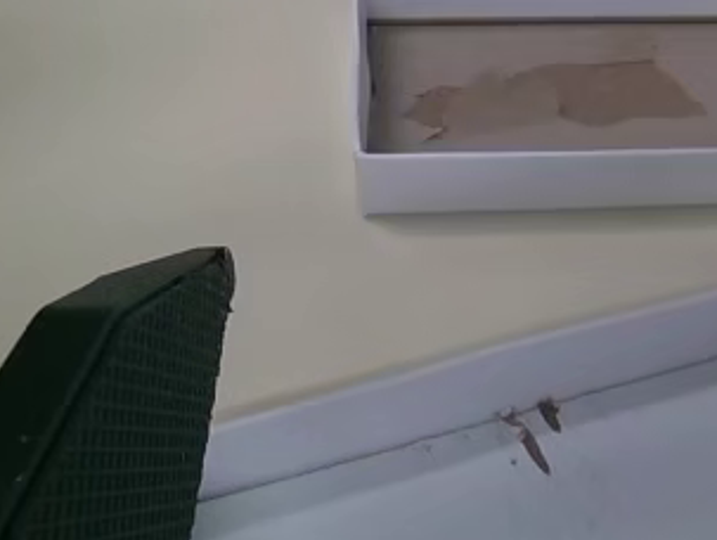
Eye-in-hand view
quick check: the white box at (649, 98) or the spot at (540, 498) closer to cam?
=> The spot at (540, 498).
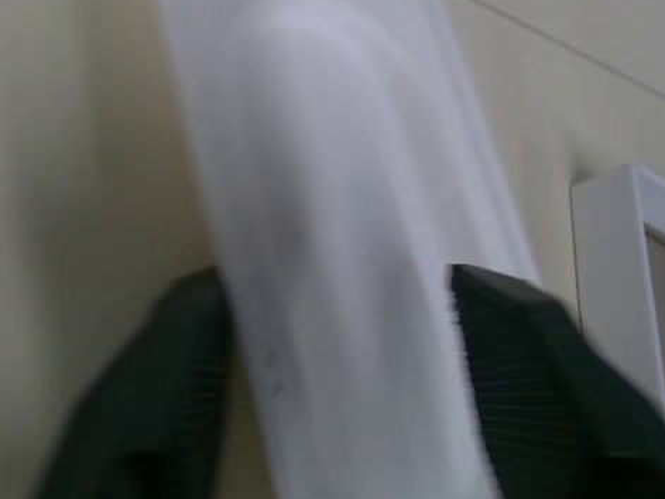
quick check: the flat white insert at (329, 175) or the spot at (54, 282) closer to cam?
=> The spot at (54, 282).
